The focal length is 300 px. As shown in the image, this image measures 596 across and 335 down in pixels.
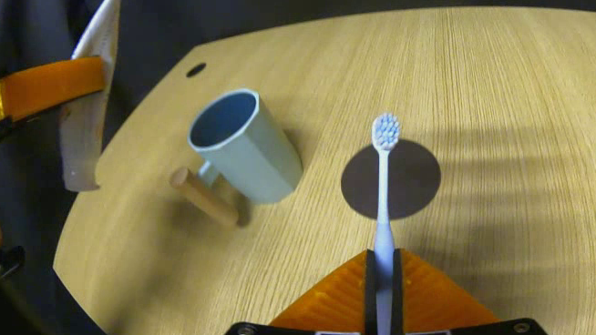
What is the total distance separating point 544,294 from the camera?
12.3 centimetres

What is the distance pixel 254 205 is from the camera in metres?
0.283

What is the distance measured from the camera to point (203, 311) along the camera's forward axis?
0.232 m

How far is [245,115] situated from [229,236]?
0.426ft

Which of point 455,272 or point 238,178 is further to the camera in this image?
point 238,178

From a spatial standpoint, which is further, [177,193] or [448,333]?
[177,193]

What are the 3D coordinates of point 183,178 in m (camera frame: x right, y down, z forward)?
(-0.090, 0.012, 0.216)

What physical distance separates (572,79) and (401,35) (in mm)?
258

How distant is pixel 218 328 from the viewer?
21.6 cm

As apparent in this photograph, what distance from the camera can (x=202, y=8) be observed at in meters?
0.553

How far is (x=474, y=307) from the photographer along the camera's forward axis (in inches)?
3.25

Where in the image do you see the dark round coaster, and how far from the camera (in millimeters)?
(412, 182), 224 millimeters

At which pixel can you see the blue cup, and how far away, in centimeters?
[245,147], 22.7 centimeters

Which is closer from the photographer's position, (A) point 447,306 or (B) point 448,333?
(B) point 448,333

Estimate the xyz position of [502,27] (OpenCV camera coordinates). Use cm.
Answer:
(28.2, -22.6, 29.3)

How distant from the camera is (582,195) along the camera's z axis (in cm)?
14.1

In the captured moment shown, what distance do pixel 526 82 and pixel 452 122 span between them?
109 millimetres

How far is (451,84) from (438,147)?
0.100m

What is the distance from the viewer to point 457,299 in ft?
0.299
